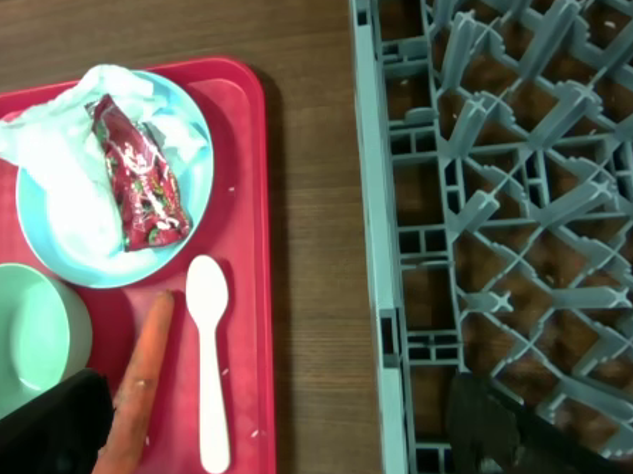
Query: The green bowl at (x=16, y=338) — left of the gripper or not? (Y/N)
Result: Y.
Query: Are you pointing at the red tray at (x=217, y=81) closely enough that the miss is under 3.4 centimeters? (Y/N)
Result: N.
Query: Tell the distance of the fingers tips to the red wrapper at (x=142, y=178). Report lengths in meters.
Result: 0.306
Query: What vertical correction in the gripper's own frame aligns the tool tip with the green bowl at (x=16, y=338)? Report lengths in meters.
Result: 0.185 down
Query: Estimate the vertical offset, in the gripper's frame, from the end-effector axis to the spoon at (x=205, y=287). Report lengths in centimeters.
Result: 12.0 down
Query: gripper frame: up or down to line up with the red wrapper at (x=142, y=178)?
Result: down
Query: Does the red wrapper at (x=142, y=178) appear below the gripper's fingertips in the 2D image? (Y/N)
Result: N.
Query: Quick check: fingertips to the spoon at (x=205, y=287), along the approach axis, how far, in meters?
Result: 0.231
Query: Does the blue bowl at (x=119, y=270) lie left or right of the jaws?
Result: left
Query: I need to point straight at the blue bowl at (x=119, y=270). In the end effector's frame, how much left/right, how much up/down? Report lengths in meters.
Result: 0.130 to the left and 0.121 down
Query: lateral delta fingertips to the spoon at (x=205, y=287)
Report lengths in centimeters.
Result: 5.5 to the left
